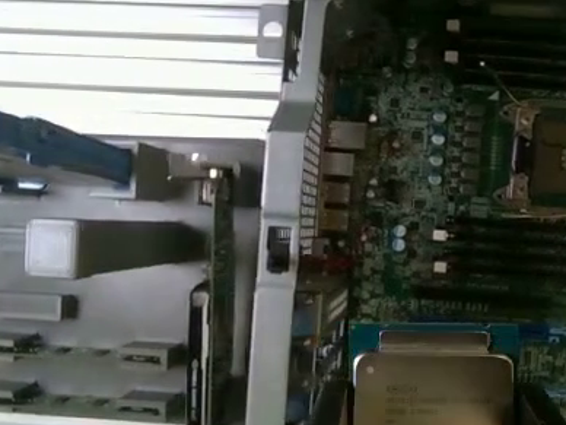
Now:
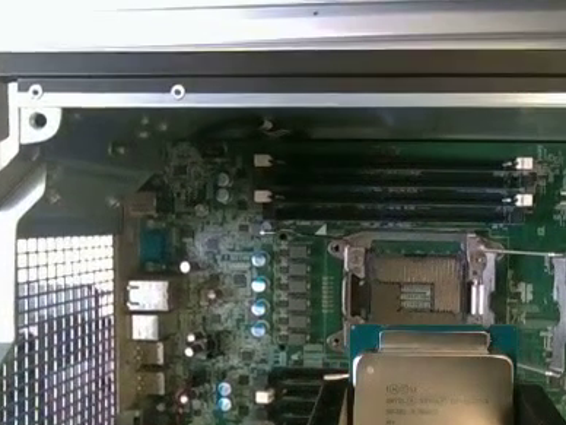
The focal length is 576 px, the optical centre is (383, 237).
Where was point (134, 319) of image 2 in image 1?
[332, 156]
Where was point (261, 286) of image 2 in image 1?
[440, 140]
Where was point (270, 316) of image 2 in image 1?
[443, 169]
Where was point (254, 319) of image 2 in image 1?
[430, 169]
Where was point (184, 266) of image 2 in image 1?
[373, 117]
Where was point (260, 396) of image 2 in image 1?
[436, 234]
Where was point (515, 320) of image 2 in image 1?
out of view
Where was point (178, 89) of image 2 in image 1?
out of view
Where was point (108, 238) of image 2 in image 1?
[322, 77]
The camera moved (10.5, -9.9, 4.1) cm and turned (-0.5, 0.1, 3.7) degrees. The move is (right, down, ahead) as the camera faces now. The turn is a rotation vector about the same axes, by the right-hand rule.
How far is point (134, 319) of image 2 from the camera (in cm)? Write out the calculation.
Same point in image 1: (332, 156)
Lens distortion: small
Without the rotation = (332, 156) rotated by (0.5, -0.1, -3.7) degrees = (326, 154)
Disparity in x = 326 - 134 = 192 px
Pixels from centre = 326 - 383 = -57 px
Depth = (focal length × move right - pixels from centre × move ahead) / disparity = (576 × 10.5 - (-57) × 4.1) / 192 = (6048 - (-233.7)) / 192 = 6281.7 / 192 = 32.7 cm
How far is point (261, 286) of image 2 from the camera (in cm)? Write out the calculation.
Same point in image 1: (440, 140)
Lens distortion: small
Without the rotation = (440, 140) rotated by (0.5, -0.1, -3.7) degrees = (433, 131)
Disparity in x = 433 - 261 = 172 px
Pixels from centre = 433 - 383 = 50 px
Depth = (focal length × move right - pixels from centre × move ahead) / disparity = (576 × 10.5 - 50 × 4.1) / 172 = (6048 - 205) / 172 = 5843 / 172 = 34.0 cm
